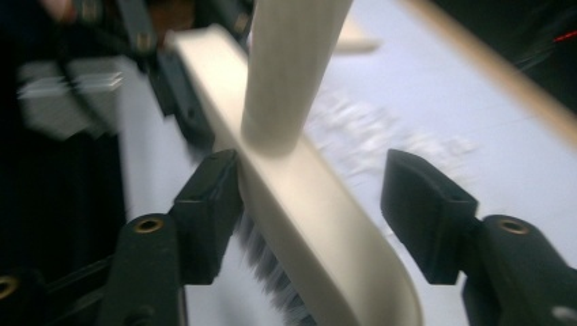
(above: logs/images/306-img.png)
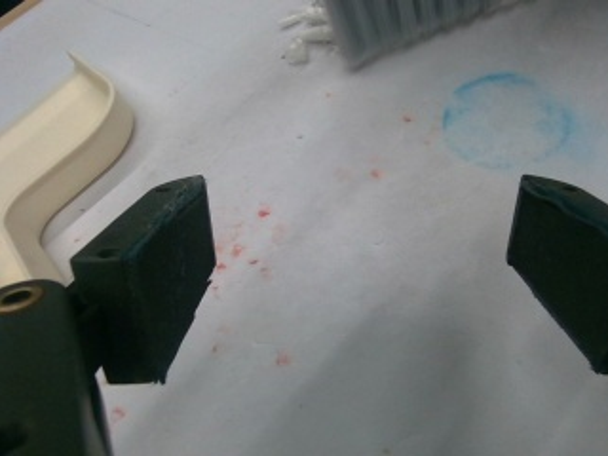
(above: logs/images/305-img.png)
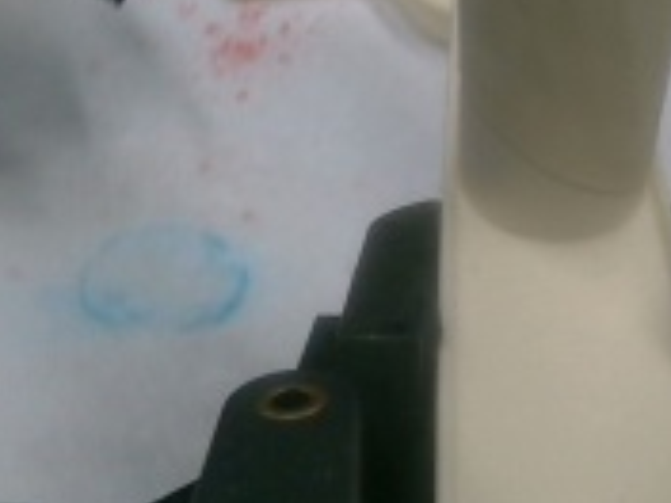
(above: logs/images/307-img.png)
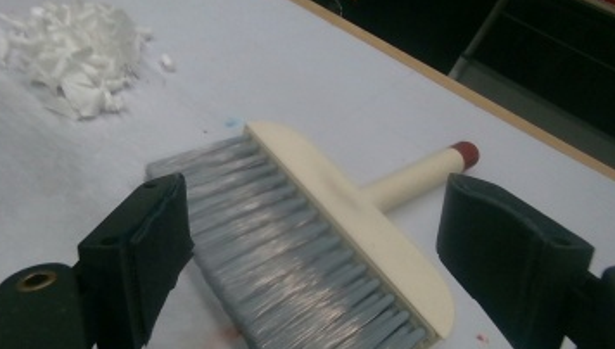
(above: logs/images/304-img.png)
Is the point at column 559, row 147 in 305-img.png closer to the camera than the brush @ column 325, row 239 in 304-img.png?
Yes.
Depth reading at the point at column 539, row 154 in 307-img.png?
9.2 cm.
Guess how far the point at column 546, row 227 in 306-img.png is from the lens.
28.2 cm.
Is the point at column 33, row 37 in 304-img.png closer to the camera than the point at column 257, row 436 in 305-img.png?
No.
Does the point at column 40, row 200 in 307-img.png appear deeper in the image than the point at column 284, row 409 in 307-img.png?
Yes.
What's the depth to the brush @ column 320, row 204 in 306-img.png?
8.6 cm.
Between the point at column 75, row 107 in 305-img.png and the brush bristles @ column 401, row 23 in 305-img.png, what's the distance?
18.5 cm.
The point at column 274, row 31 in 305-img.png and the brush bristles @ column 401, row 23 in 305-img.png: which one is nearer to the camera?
The brush bristles @ column 401, row 23 in 305-img.png.
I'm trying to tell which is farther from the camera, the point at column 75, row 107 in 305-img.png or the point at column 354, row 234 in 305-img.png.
The point at column 75, row 107 in 305-img.png.
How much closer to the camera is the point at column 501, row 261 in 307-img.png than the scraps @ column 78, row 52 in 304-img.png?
17.6 cm.
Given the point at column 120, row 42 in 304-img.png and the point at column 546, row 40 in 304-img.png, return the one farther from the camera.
The point at column 546, row 40 in 304-img.png.
